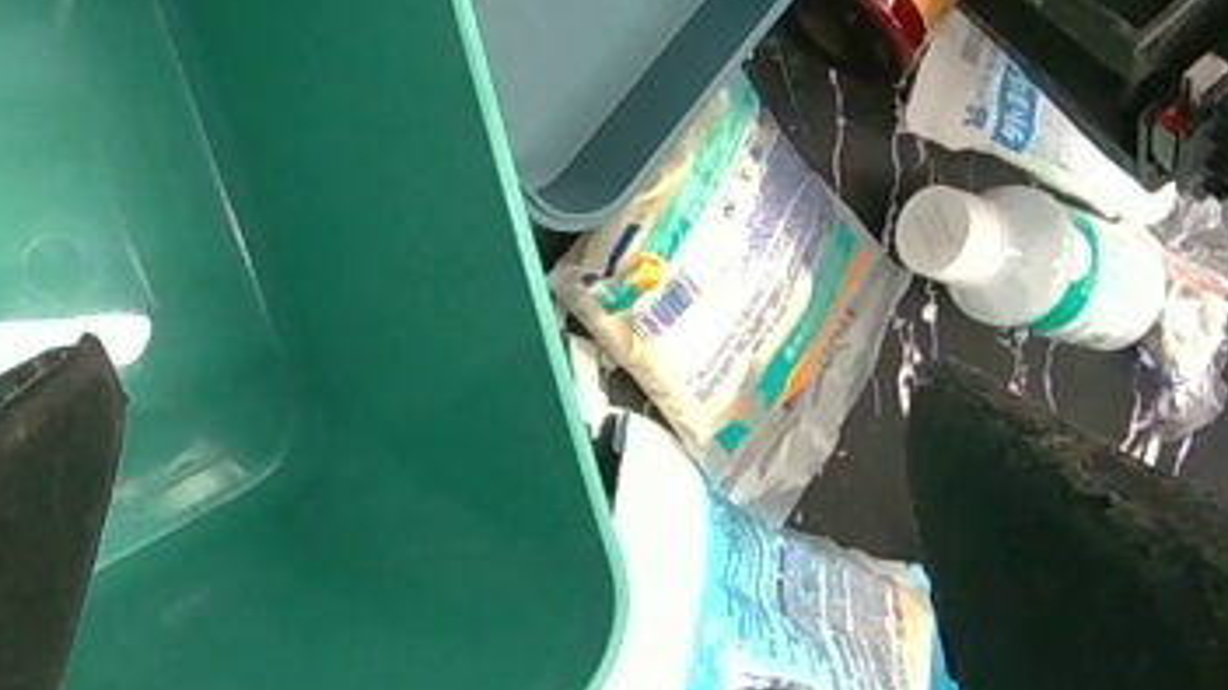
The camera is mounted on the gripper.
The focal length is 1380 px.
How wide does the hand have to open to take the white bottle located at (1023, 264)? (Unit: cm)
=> 4.2 centimeters
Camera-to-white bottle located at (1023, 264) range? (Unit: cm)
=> 42.5 centimeters
